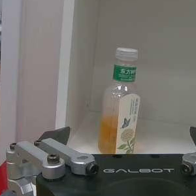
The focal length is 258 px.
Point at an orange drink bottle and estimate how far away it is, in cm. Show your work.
Position in the image: (121, 109)
Edges: (103, 99), (139, 104)
Size in pixels = sqrt((139 - 103)^2 + (104 - 99)^2) = 36 px
Physical size: about 6.8 cm
Distance from the camera = focal length * physical size / size in pixels = 258 * 6.8 / 36 = 48.7 cm
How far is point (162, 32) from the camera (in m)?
0.648
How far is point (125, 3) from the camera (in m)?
0.643
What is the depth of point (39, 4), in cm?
68.1
